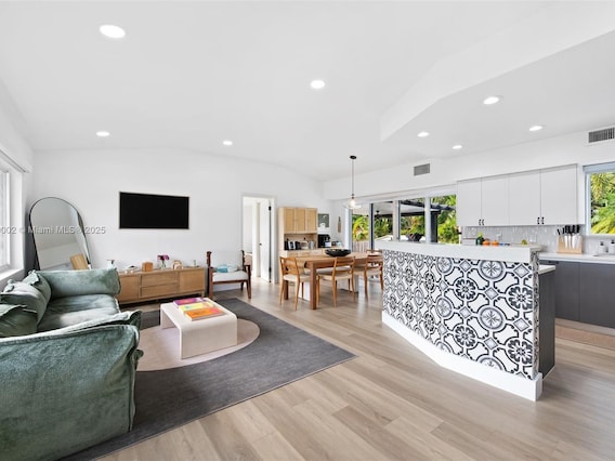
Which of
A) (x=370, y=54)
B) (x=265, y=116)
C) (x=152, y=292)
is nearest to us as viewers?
(x=370, y=54)

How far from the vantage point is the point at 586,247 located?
398cm

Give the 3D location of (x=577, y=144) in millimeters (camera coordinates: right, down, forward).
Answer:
(3551, -1131, 3857)

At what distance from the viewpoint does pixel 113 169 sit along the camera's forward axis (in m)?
5.26

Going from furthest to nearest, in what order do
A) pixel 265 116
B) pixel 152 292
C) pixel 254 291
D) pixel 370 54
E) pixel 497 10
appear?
pixel 254 291, pixel 152 292, pixel 265 116, pixel 370 54, pixel 497 10

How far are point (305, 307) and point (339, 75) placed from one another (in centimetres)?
340

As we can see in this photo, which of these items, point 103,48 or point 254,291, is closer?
point 103,48

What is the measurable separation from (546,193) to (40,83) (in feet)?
20.1

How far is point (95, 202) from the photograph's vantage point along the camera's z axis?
202 inches

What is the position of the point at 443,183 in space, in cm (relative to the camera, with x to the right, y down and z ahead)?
(246, -85, 536)

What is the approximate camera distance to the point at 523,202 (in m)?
4.40

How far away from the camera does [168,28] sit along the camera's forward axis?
7.41ft

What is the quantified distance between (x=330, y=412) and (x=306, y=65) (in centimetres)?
293

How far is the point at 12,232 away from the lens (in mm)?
3897

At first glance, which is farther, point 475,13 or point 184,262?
point 184,262

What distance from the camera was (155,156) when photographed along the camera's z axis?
5.60m

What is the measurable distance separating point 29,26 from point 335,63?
7.56 ft

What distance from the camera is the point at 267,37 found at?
2393mm

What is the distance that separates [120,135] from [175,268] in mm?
2310

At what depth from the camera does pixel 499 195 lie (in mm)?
4660

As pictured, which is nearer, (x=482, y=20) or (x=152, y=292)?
(x=482, y=20)

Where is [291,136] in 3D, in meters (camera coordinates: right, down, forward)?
(-0.26, -1.57, 5.00)

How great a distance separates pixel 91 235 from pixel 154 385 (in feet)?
12.1
